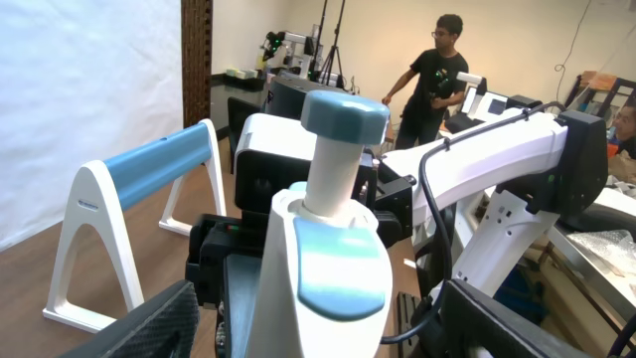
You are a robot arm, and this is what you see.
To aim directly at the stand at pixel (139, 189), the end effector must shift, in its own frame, down.
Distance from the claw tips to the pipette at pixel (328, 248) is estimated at 3.1 centimeters.
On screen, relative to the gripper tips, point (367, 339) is lower.
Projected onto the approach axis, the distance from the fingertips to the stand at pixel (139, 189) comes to 31.7 centimeters.
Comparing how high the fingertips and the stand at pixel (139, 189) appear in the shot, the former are lower.
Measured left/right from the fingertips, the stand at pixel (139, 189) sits 26.7 centimeters to the left.
